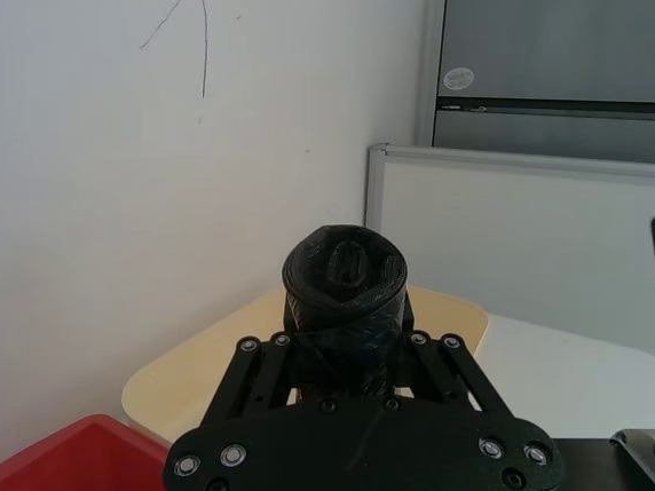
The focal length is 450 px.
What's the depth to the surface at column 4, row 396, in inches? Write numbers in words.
Fourteen inches.
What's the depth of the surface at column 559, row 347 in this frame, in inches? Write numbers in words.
Twenty-two inches.
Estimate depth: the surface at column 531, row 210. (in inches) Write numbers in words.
Twenty-seven inches.
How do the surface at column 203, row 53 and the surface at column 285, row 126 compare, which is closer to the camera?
The surface at column 203, row 53.
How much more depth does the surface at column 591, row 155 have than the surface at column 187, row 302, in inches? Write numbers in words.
Thirteen inches.
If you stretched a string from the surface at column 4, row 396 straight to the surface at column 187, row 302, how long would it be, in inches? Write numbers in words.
Seven inches.
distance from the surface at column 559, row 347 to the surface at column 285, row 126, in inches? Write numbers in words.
Eighteen inches.
